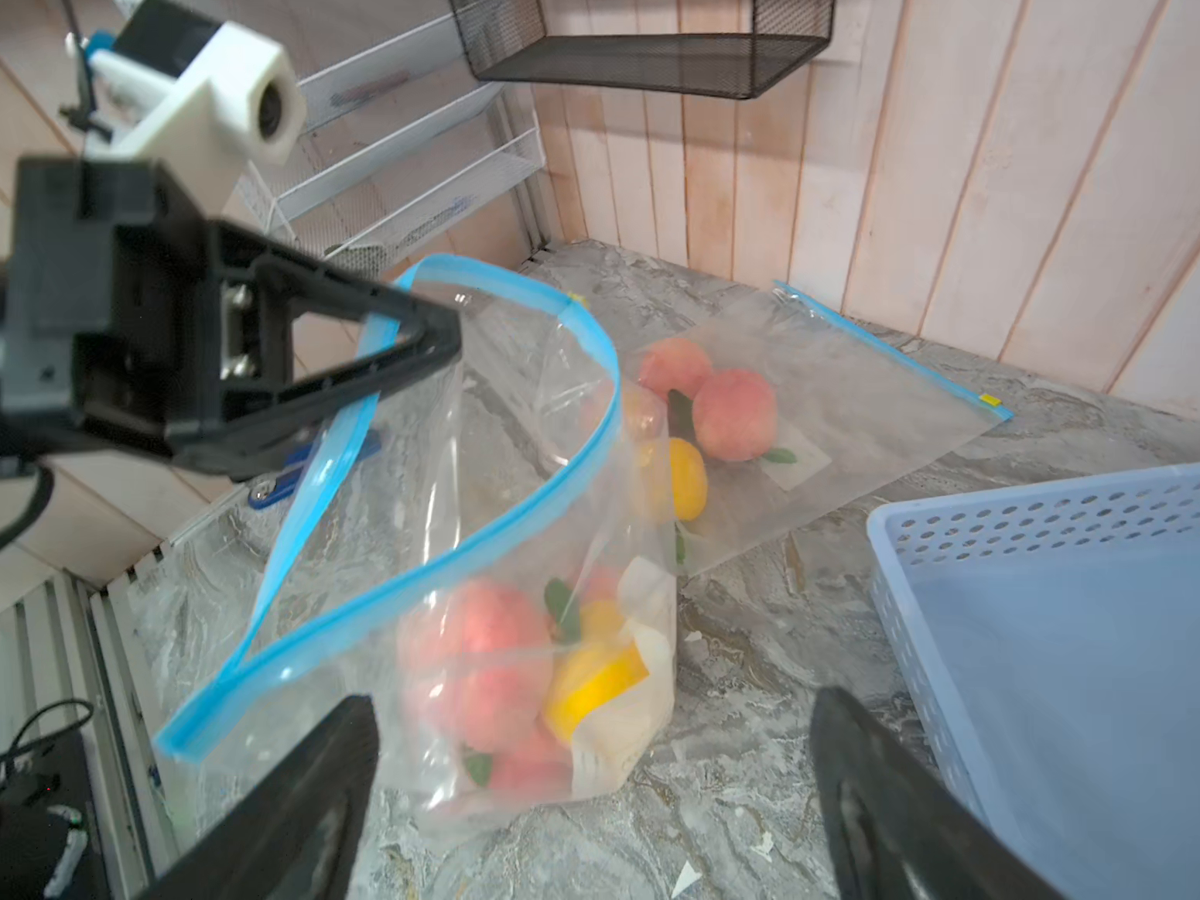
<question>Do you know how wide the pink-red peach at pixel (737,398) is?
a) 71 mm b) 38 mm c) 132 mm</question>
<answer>a</answer>
